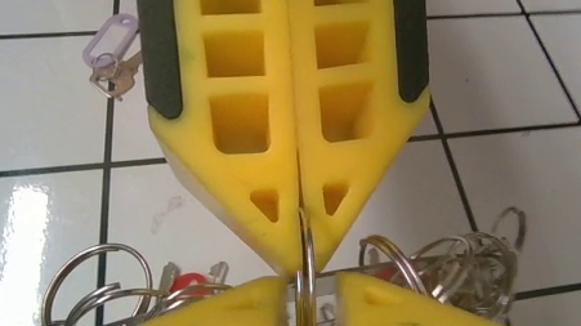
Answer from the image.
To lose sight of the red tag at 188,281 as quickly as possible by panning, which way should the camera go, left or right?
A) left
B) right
B)
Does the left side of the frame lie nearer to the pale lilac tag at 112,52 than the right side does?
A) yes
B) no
A)
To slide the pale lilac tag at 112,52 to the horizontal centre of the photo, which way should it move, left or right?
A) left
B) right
B)
